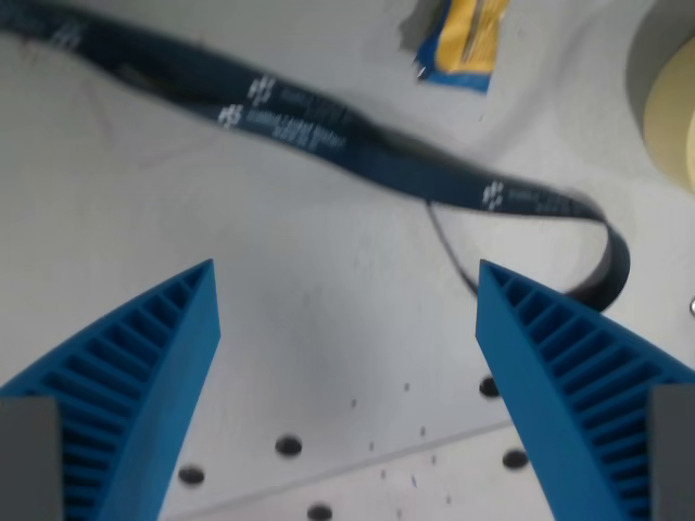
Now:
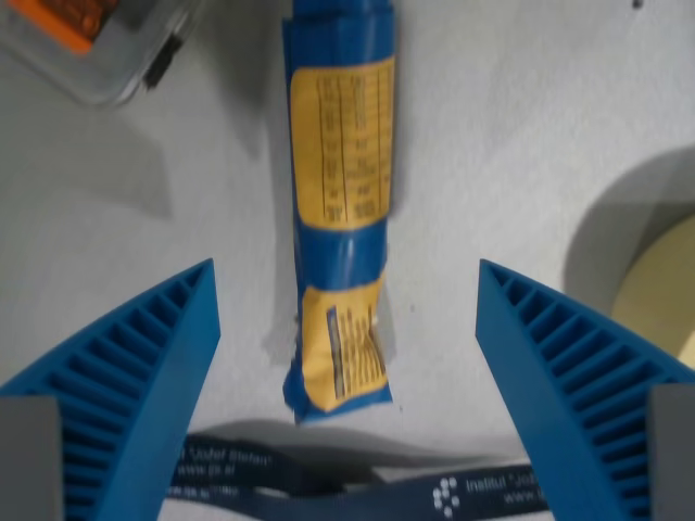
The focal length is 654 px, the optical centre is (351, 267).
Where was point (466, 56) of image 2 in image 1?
out of view
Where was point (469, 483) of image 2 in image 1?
[512, 191]
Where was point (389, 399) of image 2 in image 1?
[484, 92]
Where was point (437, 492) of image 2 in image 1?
[487, 189]
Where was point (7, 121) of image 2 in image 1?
out of view
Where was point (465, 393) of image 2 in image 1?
[531, 120]
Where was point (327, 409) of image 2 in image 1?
[449, 72]
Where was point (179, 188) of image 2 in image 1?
out of view
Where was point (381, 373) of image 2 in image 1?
[493, 60]
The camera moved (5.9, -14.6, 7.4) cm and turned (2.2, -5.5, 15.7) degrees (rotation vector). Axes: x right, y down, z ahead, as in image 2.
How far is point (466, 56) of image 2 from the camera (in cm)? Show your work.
Match in image 1: out of view, so can't triangulate
Depth ≈ 22.2 cm
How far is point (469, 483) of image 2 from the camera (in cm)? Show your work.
Match in image 1: (512, 191)
Lens distortion: small
Corrected for the turn = (512, 191) rotated by (-2.2, 5.5, -15.7) degrees = (555, 164)
Disparity in y = 164 − 483 = -319 px
Pixels from centre = 164 − 267 = -103 px
Depth = (focal length × move down − pixels from centre × move ahead) / disparity = (654 × (-14.6) − (-103) × 7.4) / (-319) = (-9548.4 − (-762.2)) / (-319) = -8786.2 / (-319) = 27.5 cm
